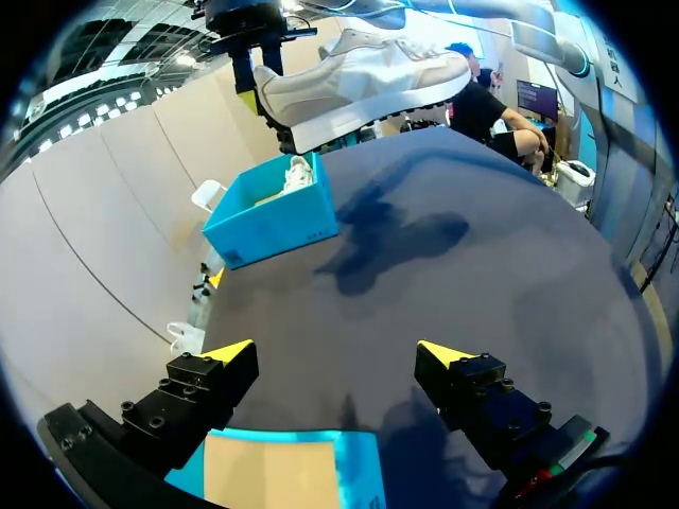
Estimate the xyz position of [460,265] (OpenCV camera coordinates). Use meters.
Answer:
(0.219, 0.010, 0.356)

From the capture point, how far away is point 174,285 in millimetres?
1514

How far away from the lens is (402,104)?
189 mm

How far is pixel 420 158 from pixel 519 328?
0.639 metres

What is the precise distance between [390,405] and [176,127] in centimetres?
276.0

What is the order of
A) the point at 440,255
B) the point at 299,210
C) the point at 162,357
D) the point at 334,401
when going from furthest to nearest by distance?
the point at 162,357, the point at 299,210, the point at 440,255, the point at 334,401

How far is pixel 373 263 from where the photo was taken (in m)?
0.425

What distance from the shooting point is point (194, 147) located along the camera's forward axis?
6.165ft

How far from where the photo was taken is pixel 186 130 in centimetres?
172.1

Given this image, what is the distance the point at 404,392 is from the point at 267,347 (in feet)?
0.787

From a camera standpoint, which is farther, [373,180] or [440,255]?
[373,180]

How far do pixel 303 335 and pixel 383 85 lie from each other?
0.370 m

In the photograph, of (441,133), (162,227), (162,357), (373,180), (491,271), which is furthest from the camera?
(162,227)

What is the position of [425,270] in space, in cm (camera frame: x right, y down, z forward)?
(15.6, 1.9, 37.3)

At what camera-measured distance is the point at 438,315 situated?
0.310 m

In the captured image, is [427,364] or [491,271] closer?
[427,364]

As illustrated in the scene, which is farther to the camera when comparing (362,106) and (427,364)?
(362,106)

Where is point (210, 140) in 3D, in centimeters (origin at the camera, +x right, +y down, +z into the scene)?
(-143.7, -135.6, 198.5)

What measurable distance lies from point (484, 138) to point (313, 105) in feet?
4.720

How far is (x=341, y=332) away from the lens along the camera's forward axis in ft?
1.126

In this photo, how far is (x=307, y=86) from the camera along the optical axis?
17.1 centimetres

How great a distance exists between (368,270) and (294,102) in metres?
0.311

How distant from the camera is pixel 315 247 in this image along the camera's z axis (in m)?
0.513
